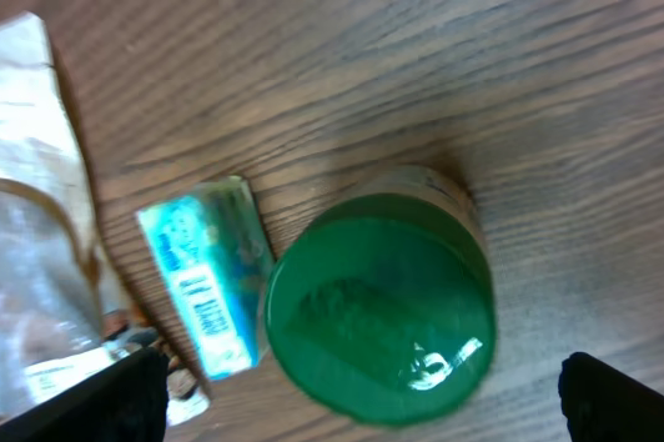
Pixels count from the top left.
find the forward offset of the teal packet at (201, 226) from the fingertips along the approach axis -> Around 66 mm to go.
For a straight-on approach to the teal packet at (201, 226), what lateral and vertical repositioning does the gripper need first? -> The move is 65 mm to the left and 7 mm up.
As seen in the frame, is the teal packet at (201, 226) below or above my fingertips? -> In the frame, the teal packet at (201, 226) is above the fingertips.
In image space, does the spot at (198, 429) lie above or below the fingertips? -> The spot at (198, 429) appears below the fingertips in the shot.
